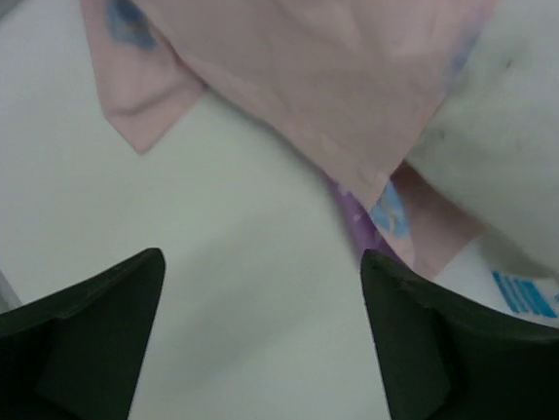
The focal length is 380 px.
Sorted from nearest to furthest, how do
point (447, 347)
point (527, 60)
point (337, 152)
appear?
point (447, 347) → point (527, 60) → point (337, 152)

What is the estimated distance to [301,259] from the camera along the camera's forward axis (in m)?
0.419

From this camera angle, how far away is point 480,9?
0.694 feet

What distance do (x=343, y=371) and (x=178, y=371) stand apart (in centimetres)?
19.2

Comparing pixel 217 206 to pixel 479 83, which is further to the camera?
pixel 217 206

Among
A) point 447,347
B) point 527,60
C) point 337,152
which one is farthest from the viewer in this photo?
point 337,152

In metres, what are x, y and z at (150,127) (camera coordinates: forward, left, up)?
(0.428, 0.146, 0.093)

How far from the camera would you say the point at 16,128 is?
17.81 inches

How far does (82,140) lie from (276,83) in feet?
0.837

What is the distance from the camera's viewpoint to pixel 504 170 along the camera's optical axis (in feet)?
0.832

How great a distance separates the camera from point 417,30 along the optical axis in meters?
0.223

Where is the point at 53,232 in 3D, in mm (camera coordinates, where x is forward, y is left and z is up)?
(452, 273, -27)

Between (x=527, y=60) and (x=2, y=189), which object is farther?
(x=2, y=189)

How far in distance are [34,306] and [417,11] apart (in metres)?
0.234

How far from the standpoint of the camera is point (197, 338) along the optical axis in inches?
17.28

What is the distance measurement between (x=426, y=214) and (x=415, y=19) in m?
0.223

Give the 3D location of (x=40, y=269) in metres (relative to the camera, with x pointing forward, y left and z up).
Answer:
(0.458, 0.293, -0.073)

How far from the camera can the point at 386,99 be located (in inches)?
10.56

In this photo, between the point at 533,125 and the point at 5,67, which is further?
the point at 5,67

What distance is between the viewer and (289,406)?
431mm

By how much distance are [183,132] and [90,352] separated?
1.176 ft

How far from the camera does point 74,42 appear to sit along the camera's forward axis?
17.15 inches

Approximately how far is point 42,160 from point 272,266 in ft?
0.995
